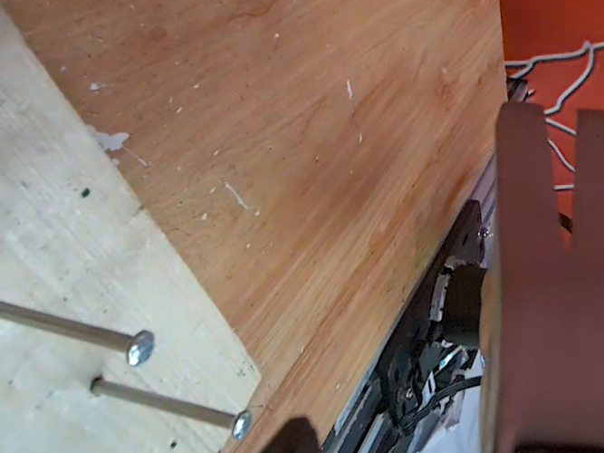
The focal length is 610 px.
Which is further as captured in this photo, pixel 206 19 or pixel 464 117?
pixel 464 117

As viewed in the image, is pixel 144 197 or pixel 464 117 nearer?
pixel 144 197

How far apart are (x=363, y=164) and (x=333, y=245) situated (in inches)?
2.06

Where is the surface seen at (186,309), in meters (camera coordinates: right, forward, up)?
(-0.035, 0.248, -0.025)

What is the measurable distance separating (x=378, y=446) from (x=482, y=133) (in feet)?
0.915

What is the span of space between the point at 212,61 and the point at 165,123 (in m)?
0.034

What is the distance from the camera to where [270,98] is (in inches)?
12.80

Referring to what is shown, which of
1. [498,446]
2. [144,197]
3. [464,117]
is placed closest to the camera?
[498,446]

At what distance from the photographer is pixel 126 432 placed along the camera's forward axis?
9.32 inches

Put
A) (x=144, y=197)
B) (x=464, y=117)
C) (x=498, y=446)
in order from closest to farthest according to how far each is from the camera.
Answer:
(x=498, y=446), (x=144, y=197), (x=464, y=117)

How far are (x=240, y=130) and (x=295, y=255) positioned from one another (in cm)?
8.3

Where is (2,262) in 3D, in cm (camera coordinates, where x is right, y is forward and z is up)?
(-7.0, 19.2, -0.6)

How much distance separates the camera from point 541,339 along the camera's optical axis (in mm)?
91

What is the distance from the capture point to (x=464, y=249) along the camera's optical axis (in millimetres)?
574

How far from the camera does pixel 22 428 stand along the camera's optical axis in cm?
20.8

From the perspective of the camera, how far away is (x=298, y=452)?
10.0cm

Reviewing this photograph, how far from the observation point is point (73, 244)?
207 millimetres

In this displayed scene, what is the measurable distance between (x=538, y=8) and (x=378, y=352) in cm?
42.4

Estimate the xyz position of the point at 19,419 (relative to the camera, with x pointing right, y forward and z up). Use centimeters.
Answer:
(-6.7, 20.7, -4.4)

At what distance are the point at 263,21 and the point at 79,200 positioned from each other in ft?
0.467

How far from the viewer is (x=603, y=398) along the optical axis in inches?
3.34

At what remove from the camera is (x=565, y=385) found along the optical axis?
0.087 m
